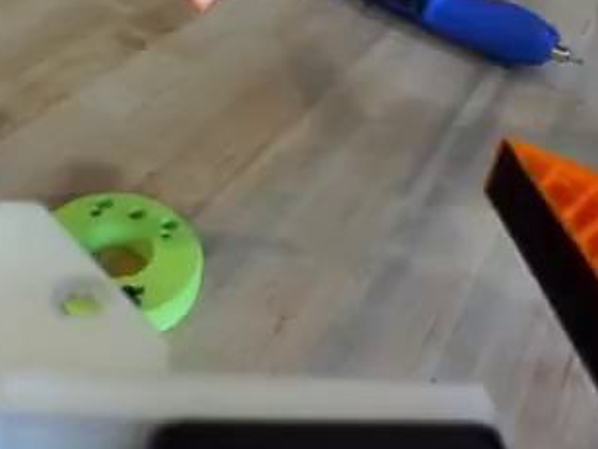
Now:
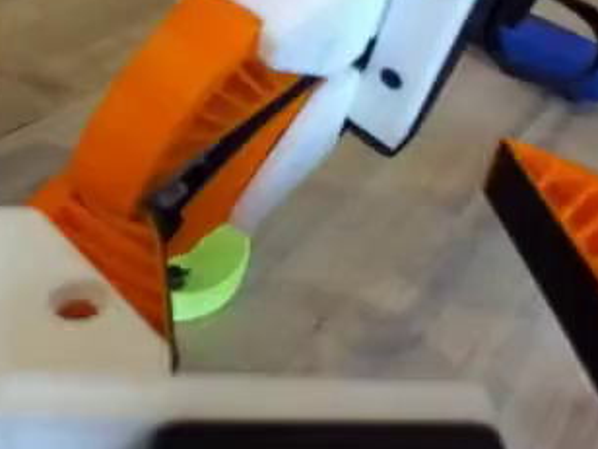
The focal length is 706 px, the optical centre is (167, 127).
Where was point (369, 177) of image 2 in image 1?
[320, 170]
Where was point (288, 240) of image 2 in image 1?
[242, 243]
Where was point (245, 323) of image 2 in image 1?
[207, 333]
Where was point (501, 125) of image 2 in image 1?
[444, 100]
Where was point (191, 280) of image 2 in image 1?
[145, 298]
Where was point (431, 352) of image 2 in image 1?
[393, 337]
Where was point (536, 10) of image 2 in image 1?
out of view
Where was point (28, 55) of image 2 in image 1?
out of view
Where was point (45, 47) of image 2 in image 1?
out of view
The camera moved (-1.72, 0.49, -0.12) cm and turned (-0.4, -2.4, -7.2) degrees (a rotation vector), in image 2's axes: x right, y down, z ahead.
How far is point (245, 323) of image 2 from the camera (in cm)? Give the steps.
In image 1: (207, 333)
Lens distortion: small
With the camera's turn undone = (207, 333) rotated by (0.4, 2.4, 7.2) degrees = (211, 333)
Disparity in x = 211 − 245 = -34 px
Pixels from centre = 211 − 167 = 44 px
Depth = (focal length × move right − pixels from centre × move ahead) ÷ disparity = (706 × (-1.72) − 44 × (-0.12)) ÷ (-34) = (-1214.32 − (-5.28)) ÷ (-34) = -1209.04 ÷ (-34) = 35.6 cm
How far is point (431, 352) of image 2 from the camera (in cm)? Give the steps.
In image 1: (393, 337)
Lens distortion: small
With the camera's turn undone = (393, 337) rotated by (0.4, 2.4, 7.2) degrees = (397, 363)
Disparity in x = 397 − 431 = -34 px
Pixels from centre = 397 − 167 = 230 px
Depth = (focal length × move right − pixels from centre × move ahead) ÷ disparity = (706 × (-1.72) − 230 × (-0.12)) ÷ (-34) = (-1214.32 − (-27.6)) ÷ (-34) = -1186.72 ÷ (-34) = 34.9 cm
